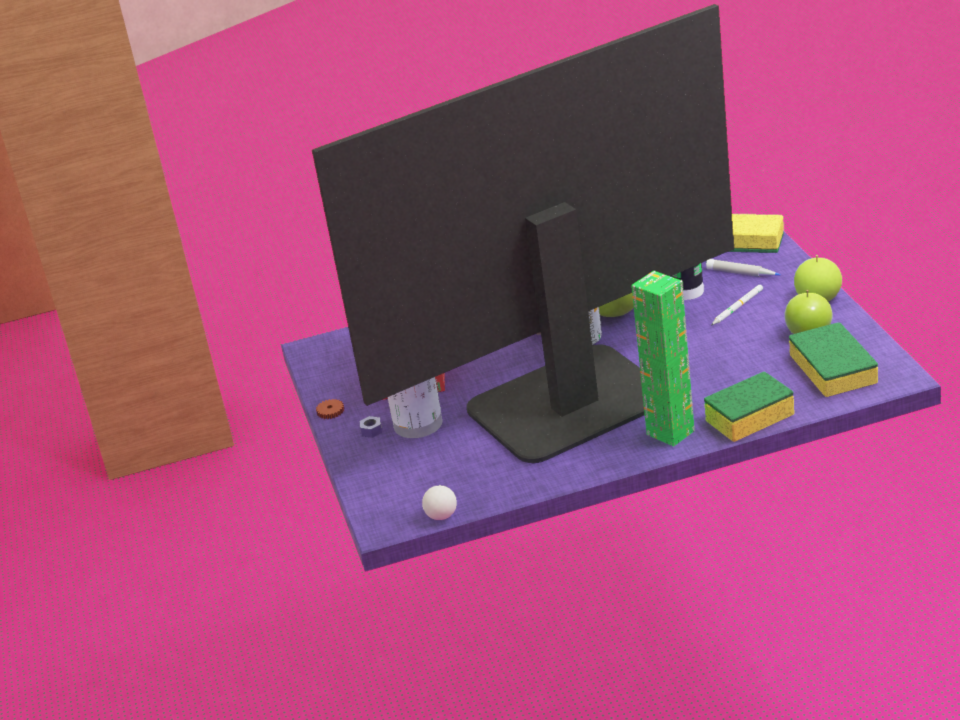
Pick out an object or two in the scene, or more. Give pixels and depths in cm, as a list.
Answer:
- sponge [749, 406]: 204.9 cm
- marker [739, 268]: 236.9 cm

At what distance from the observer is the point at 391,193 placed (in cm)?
189.8

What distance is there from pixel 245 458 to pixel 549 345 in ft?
5.25

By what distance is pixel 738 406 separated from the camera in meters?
2.05

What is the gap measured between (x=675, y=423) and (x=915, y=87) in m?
2.84

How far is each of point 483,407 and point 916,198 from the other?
7.326 ft

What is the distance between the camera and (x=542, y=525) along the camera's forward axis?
323.6 centimetres

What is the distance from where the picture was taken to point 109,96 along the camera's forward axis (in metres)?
3.15

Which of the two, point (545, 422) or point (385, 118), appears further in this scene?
point (385, 118)

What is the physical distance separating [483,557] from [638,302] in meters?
1.29

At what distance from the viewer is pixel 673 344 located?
1995 mm

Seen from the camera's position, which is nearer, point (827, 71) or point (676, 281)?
point (676, 281)

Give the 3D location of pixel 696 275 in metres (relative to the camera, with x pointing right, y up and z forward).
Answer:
(0.292, 0.114, 2.324)

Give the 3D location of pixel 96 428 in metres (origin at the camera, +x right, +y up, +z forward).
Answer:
(-0.776, -0.139, 3.485)

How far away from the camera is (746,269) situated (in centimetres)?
236.4

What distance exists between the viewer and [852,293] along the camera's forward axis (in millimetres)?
3778

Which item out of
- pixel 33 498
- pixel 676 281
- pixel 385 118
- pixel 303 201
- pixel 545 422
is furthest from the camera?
pixel 385 118

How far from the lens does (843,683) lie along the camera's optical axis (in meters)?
2.79
